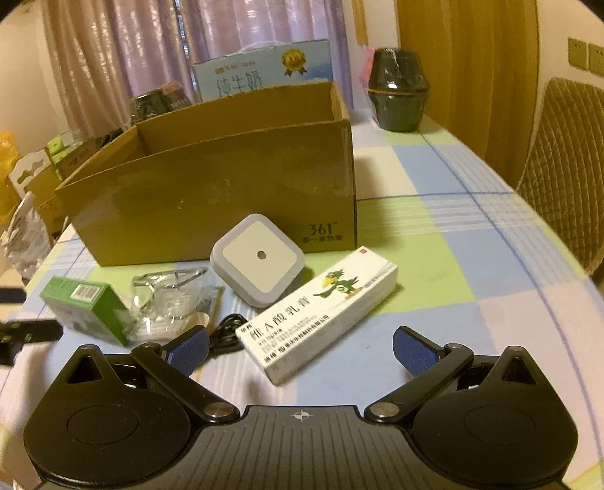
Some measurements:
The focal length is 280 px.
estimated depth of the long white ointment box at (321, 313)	7.4 inches
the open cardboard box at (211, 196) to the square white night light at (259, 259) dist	2.8 inches
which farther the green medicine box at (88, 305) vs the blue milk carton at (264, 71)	The blue milk carton
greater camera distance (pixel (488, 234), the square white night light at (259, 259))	Pixel (488, 234)
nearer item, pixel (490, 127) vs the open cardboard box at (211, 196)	The open cardboard box at (211, 196)
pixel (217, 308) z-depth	9.4 inches
